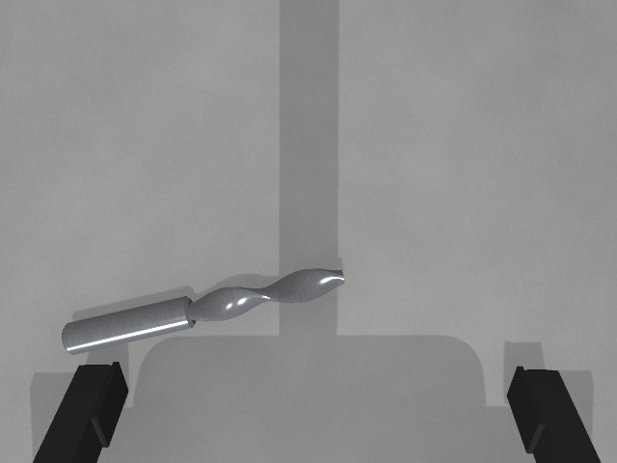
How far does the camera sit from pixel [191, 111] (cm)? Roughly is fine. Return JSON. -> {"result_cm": 14}
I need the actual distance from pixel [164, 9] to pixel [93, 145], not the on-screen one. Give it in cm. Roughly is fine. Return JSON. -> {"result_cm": 4}
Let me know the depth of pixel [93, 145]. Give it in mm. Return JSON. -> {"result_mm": 143}
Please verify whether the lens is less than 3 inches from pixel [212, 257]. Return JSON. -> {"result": false}
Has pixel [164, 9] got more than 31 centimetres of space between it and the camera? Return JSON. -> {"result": false}
